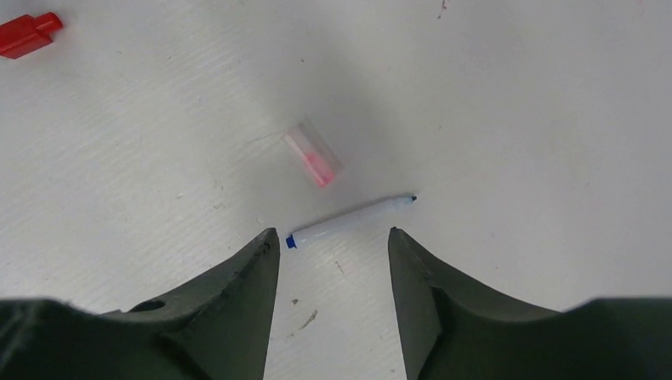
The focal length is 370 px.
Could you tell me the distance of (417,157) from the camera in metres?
0.235

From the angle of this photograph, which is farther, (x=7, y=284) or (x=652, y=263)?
(x=652, y=263)

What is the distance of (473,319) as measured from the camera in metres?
0.056

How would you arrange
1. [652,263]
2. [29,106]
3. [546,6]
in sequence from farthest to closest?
[652,263]
[546,6]
[29,106]

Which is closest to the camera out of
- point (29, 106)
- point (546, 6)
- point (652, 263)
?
point (29, 106)

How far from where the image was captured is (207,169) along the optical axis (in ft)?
0.730

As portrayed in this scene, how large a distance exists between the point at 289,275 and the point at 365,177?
8.0 cm

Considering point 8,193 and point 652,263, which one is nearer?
point 8,193

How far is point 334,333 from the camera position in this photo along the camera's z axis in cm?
24.7

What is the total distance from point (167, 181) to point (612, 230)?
0.303 meters

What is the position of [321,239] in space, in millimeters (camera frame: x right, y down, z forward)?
(-9, 32, 236)

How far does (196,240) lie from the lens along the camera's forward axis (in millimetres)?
228

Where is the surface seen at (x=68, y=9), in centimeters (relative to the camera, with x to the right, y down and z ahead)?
(-14.8, -10.0, 20.2)

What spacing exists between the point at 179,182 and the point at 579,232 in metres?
0.271

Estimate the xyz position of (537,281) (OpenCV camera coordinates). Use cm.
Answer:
(14.3, 6.5, 25.8)

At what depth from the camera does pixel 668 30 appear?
9.48 inches

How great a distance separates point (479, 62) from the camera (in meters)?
0.231

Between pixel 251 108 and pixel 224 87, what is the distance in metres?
0.019

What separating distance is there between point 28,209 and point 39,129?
4.8cm

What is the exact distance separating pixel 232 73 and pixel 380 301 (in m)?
0.173

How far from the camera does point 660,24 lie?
0.786 feet

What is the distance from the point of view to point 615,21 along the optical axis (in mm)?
236

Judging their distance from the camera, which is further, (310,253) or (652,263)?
(652,263)
